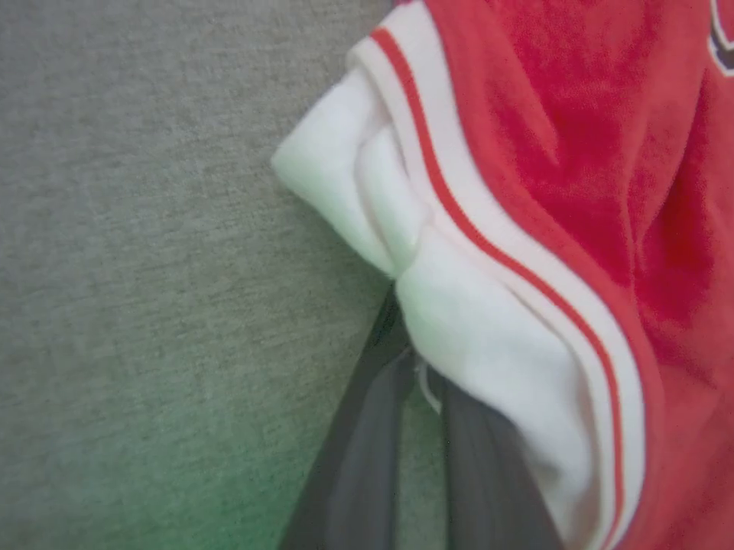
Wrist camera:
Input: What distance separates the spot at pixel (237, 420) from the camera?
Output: 3.2 inches.
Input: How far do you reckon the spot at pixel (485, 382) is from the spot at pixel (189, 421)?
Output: 2.4 inches.
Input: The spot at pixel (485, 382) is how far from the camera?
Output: 2.7 inches.
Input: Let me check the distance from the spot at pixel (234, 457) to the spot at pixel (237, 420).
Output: 0.3 inches.
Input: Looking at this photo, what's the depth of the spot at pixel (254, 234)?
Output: 3.2 inches.
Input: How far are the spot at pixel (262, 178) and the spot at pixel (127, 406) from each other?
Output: 2.1 inches.
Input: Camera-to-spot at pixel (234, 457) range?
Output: 3.2 inches.
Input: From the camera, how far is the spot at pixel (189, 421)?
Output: 3.2 inches.
